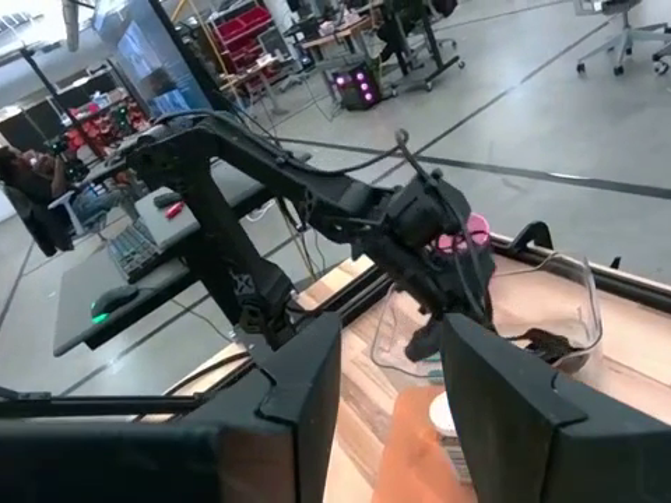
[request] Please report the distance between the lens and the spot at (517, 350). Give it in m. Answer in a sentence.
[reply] From the viewpoint of this photo, the spot at (517, 350) is 0.083 metres away.
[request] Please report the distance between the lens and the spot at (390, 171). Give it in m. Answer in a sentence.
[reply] From the viewpoint of this photo, the spot at (390, 171) is 3.511 metres away.
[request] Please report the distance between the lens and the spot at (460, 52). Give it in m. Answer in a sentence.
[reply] From the viewpoint of this photo, the spot at (460, 52) is 5.356 metres away.
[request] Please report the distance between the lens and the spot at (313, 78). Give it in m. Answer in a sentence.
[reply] From the viewpoint of this photo, the spot at (313, 78) is 6.028 metres away.
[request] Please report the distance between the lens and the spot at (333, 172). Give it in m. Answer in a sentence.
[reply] From the viewpoint of this photo, the spot at (333, 172) is 0.552 metres away.
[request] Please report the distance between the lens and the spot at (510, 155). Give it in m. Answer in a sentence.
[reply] From the viewpoint of this photo, the spot at (510, 155) is 2.996 metres away.
